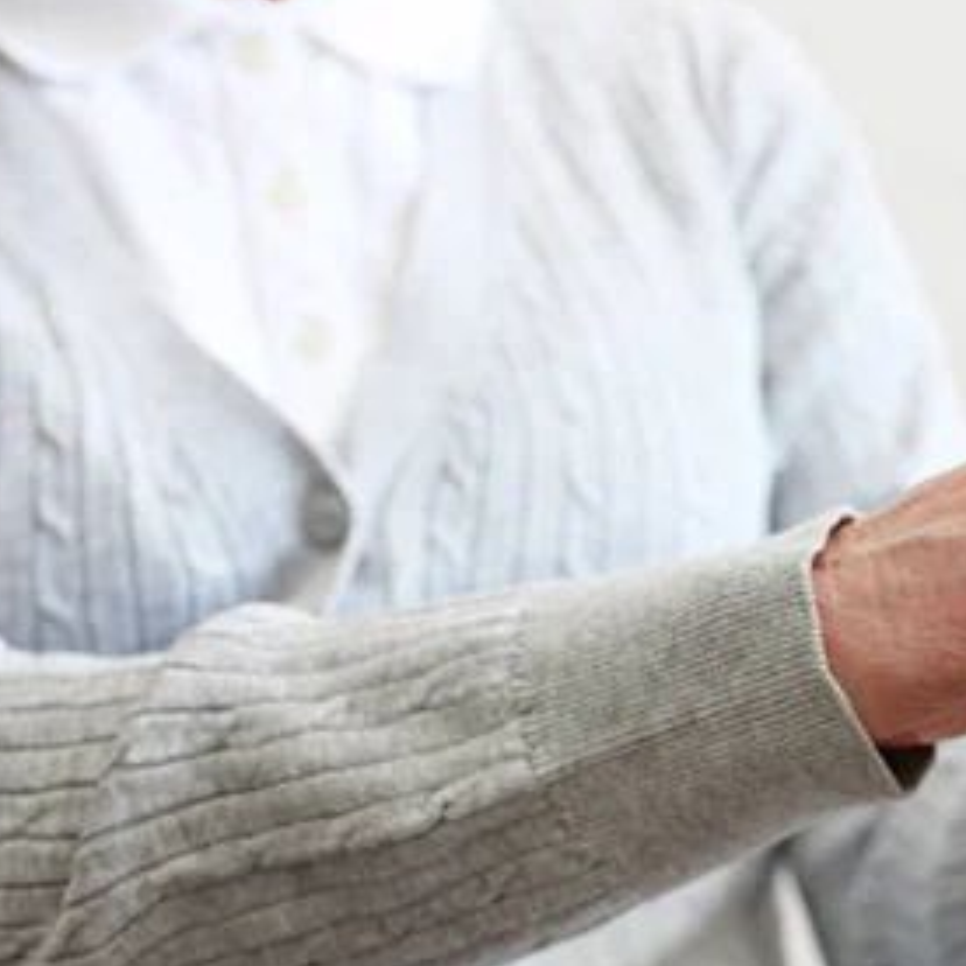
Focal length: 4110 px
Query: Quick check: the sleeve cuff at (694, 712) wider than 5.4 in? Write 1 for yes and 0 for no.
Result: 0
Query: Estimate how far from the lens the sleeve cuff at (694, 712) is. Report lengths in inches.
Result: 31.4 in
